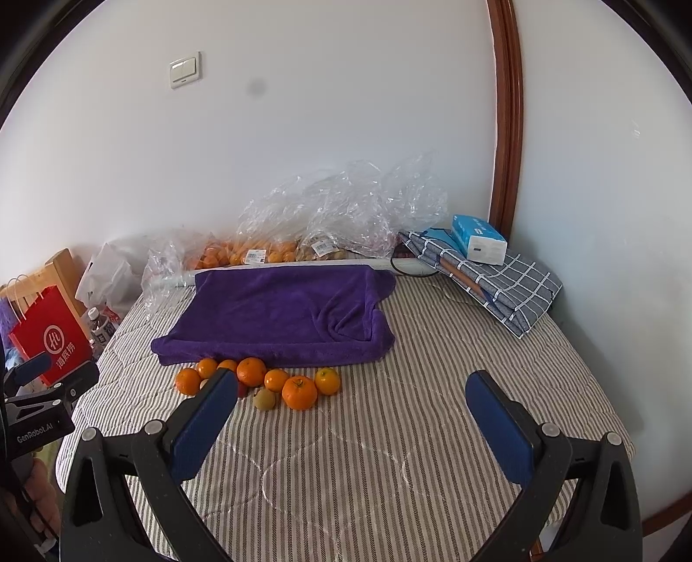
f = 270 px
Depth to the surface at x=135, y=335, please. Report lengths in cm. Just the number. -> 41.5
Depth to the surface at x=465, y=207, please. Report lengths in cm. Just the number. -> 67.8
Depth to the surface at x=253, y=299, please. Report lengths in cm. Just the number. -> 48.8
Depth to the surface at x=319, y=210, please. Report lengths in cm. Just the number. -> 60.2
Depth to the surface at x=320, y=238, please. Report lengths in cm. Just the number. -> 58.6
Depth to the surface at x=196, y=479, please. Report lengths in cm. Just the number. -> 21.0
